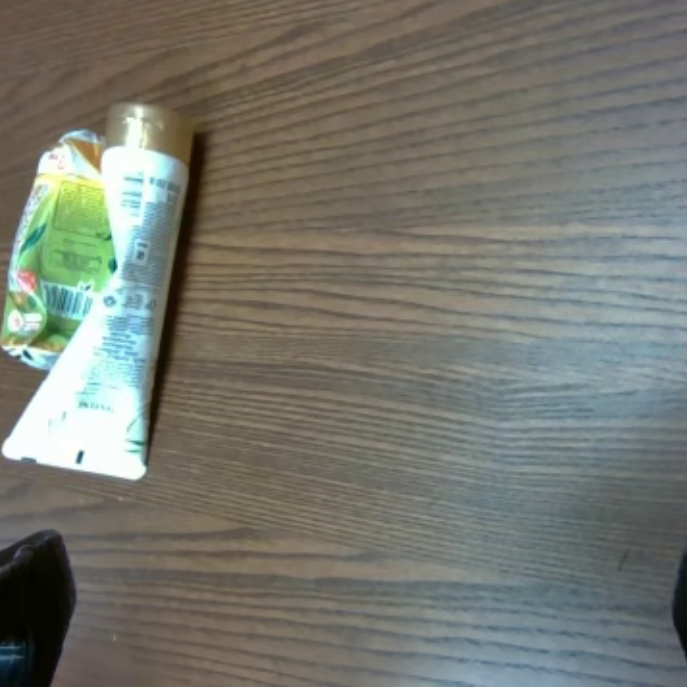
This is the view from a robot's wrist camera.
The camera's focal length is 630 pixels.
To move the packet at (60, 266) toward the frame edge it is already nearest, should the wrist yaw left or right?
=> Right
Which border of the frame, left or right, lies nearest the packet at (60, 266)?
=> Left
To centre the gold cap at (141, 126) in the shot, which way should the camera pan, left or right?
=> Left
